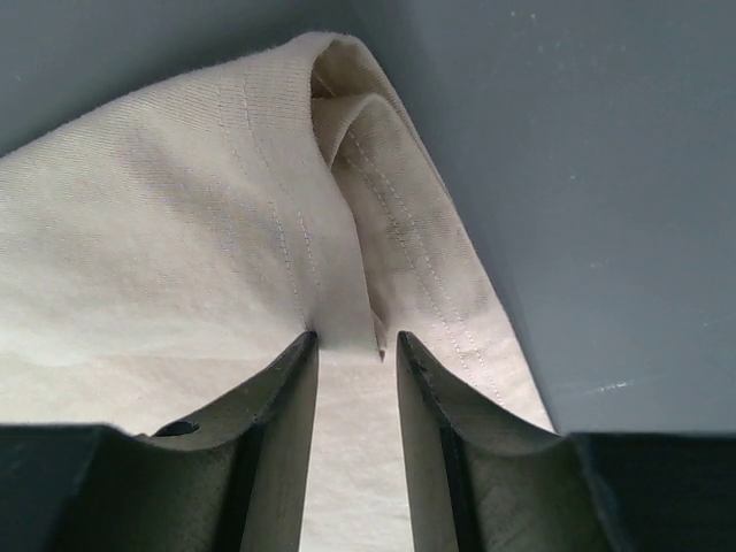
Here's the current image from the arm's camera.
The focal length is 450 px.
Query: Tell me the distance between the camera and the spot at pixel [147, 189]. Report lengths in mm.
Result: approx. 127 mm
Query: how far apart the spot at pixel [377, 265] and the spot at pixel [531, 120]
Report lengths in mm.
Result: approx. 63 mm
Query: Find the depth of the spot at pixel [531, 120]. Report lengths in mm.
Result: approx. 121 mm
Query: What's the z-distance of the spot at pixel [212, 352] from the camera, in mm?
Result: approx. 171 mm
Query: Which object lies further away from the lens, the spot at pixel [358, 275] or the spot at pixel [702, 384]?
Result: the spot at pixel [702, 384]
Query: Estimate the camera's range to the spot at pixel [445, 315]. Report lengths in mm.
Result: approx. 160 mm
